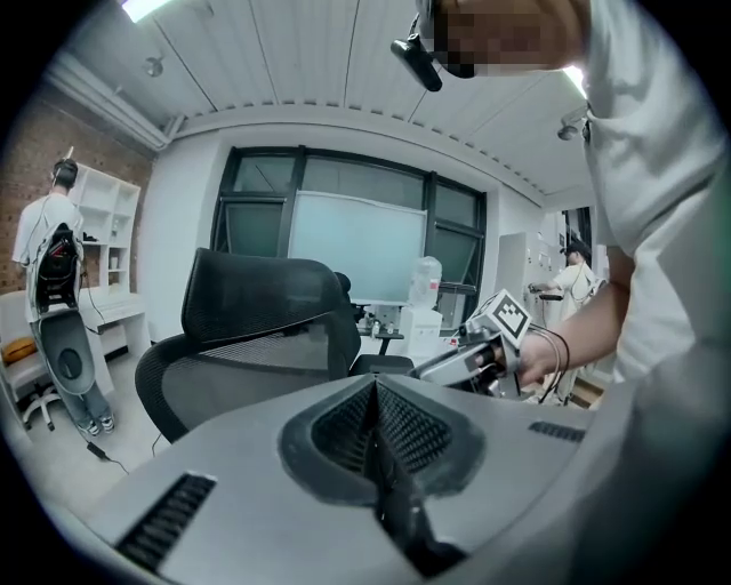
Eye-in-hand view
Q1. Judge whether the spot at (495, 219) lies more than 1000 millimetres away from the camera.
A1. Yep.

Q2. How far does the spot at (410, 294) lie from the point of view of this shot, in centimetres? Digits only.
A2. 161.0

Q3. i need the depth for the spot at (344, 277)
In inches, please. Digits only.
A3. 48.8

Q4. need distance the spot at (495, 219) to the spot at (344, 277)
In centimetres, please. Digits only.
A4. 228.8

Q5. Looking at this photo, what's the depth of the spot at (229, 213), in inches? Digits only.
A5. 67.4

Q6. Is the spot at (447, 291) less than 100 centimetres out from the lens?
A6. Nope.

